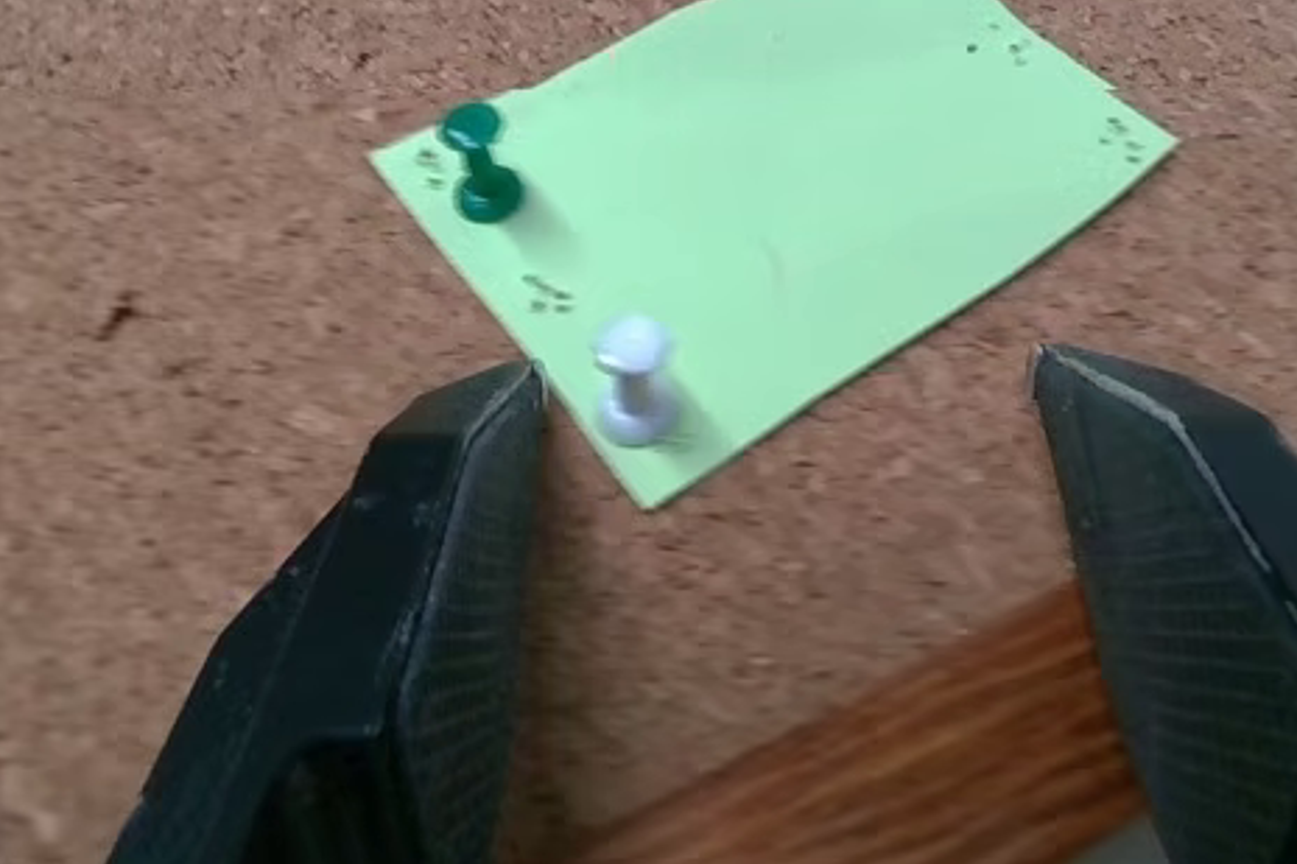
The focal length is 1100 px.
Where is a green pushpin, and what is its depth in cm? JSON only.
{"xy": [490, 191], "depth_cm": 12.0}
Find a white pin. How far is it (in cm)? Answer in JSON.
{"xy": [638, 409], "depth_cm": 10.3}
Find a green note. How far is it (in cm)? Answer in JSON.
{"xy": [795, 171], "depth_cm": 12.6}
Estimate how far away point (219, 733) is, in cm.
6.3
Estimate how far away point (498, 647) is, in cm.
8.8
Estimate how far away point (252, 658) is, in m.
0.068
